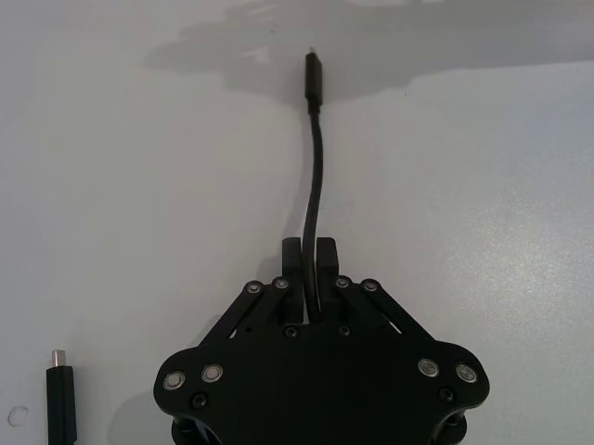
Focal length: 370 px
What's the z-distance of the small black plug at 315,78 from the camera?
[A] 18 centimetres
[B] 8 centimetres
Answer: A
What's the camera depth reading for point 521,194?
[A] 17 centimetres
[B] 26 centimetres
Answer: A
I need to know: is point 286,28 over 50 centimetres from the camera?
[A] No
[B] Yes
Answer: A
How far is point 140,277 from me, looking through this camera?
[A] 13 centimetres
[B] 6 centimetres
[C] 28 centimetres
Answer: A
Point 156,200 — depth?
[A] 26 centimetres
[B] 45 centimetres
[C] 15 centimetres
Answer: C
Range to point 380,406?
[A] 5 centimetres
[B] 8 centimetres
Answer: B
